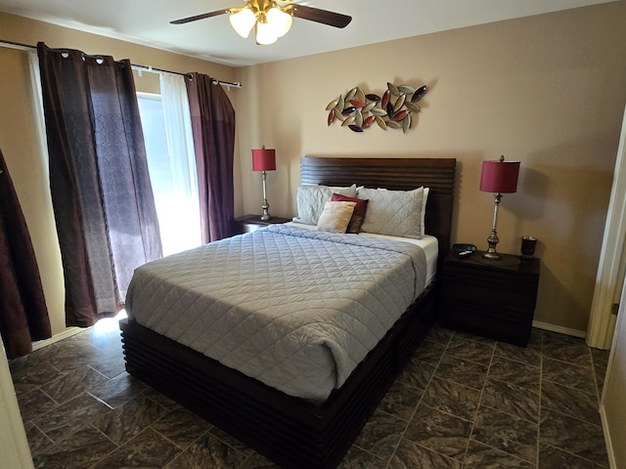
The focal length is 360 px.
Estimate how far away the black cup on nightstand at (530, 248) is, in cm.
273.6
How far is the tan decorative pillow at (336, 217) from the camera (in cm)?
310.9
